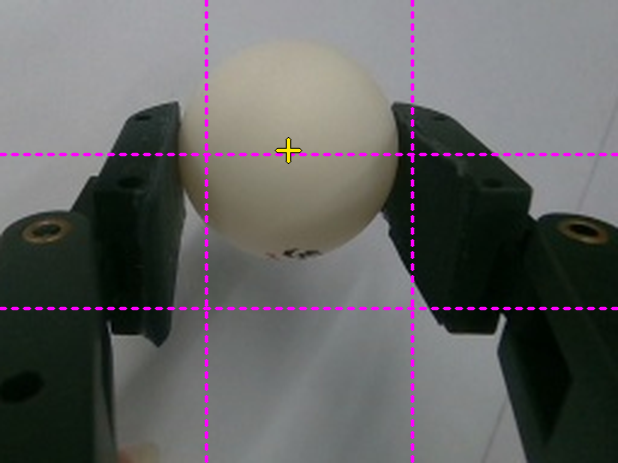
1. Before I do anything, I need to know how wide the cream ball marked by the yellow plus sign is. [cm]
Approximately 3.7 centimeters.
